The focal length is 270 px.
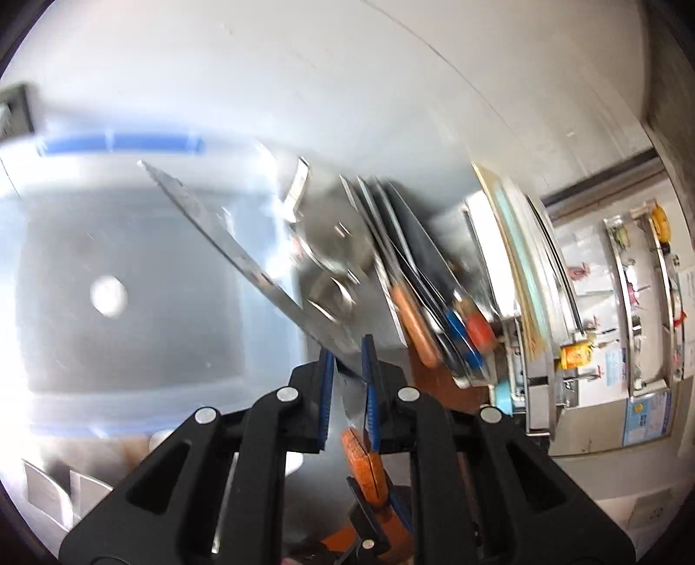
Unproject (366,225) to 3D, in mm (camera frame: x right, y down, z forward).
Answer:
(30, -84, 398)

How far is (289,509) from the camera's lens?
27.2 cm

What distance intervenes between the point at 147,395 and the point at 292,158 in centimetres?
38.2

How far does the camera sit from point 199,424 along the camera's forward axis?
6.2cm

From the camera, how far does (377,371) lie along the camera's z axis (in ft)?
0.32

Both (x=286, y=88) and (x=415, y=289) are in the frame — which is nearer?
(x=286, y=88)

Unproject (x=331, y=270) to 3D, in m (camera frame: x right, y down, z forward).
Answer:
(-0.019, -0.014, 0.324)

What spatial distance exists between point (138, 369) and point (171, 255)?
160mm

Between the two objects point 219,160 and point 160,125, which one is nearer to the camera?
point 160,125

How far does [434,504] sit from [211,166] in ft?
1.39

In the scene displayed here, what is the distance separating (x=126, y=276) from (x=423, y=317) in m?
0.41

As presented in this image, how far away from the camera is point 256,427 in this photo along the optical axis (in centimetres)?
6.4

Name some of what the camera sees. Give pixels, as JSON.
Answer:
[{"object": "blurred clear bin", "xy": [86, 304]}]

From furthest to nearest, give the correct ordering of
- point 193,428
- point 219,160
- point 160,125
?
point 219,160 → point 160,125 → point 193,428

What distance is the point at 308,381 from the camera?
0.306 feet

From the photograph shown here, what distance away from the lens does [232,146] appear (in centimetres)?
31.0

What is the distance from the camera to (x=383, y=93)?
10.97 inches

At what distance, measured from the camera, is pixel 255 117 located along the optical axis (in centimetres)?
27.6
